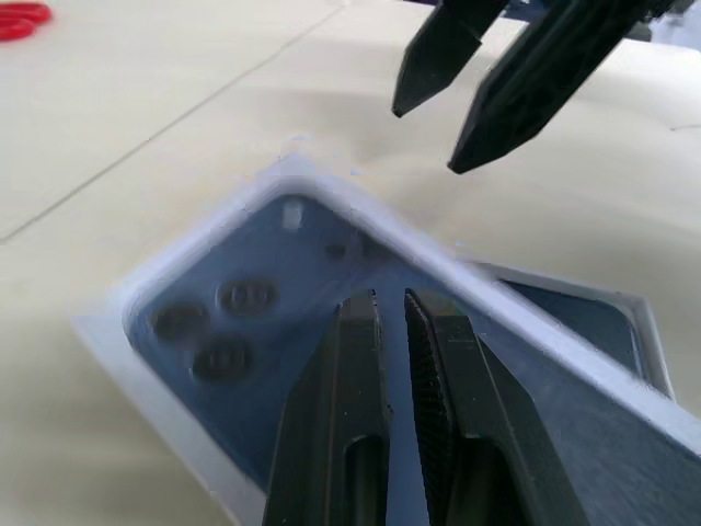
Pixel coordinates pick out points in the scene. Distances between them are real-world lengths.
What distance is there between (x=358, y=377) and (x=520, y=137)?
4.84 inches

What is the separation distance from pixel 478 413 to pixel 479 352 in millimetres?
12

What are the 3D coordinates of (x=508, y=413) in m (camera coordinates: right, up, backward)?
(0.022, -0.021, -0.061)

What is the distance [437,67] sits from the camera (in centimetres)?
21.9

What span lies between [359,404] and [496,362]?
0.024m

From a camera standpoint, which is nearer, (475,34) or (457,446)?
(457,446)

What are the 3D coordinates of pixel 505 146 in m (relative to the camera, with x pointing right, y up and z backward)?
(0.056, 0.043, -0.155)

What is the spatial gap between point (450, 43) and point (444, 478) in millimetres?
209

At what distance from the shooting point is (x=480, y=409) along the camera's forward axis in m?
0.061

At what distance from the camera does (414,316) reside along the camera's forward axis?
8.5cm

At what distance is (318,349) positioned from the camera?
0.073 metres

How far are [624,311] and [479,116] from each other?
0.347 ft

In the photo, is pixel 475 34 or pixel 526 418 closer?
pixel 526 418

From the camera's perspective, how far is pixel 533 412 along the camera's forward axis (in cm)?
6.3

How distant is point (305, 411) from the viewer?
0.203 ft

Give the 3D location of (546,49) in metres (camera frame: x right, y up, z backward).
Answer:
(0.060, 0.066, -0.131)

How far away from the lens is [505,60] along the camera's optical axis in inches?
5.53

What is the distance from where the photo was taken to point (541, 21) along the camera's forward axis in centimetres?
13.1

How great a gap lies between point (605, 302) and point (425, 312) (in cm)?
13.8

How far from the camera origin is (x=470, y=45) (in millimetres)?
213
